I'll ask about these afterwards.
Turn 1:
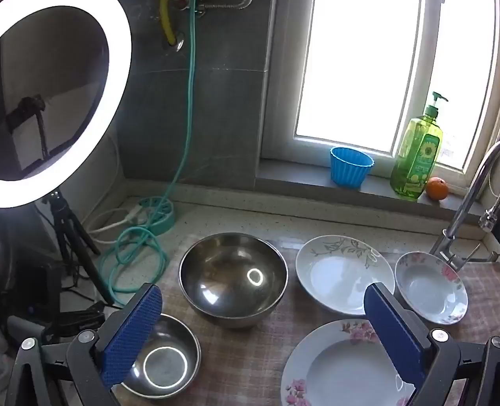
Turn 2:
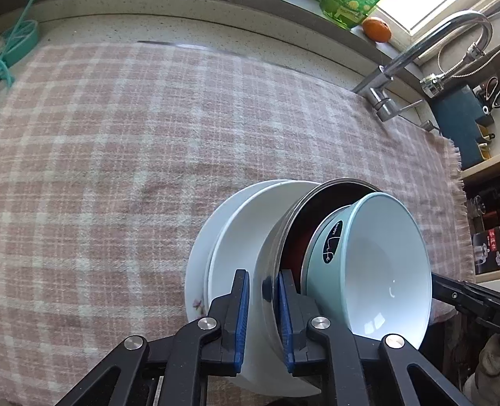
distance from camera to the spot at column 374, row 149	34.7 centimetres
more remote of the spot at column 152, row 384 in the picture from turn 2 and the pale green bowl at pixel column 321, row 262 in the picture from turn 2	the pale green bowl at pixel column 321, row 262 in the picture from turn 2
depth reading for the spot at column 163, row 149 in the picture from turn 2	21.7 centimetres
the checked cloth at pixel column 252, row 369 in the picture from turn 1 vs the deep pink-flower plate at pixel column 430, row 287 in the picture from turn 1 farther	the deep pink-flower plate
